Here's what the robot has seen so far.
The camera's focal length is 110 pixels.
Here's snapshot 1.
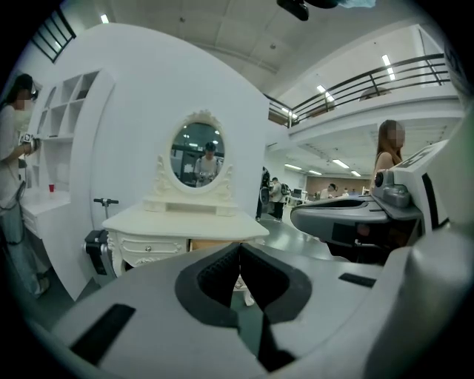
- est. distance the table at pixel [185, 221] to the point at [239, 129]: 901 mm
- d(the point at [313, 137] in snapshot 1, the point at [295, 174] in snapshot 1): 2642 mm
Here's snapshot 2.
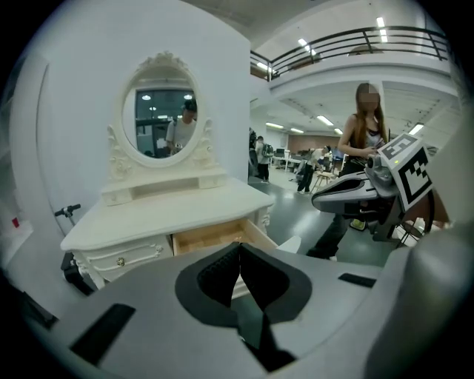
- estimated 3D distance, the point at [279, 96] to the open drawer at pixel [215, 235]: 3639 mm
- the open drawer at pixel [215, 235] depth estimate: 470 mm
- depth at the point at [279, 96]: 2481 mm
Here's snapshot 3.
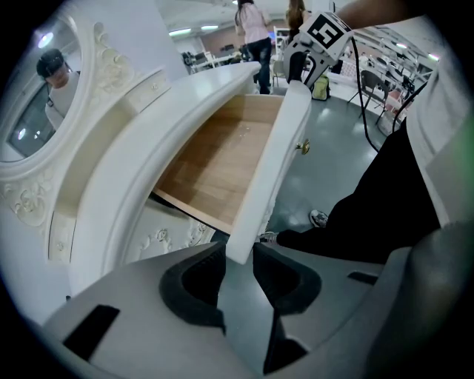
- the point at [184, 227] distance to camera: 219 mm
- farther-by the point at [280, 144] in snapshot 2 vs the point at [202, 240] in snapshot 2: 4253 mm
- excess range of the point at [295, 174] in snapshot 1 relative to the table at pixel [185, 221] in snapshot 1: 4455 mm
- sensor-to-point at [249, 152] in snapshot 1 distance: 1043 mm
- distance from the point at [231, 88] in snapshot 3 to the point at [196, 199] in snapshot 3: 227 mm
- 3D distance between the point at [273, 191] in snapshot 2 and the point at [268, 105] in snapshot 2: 2928 mm
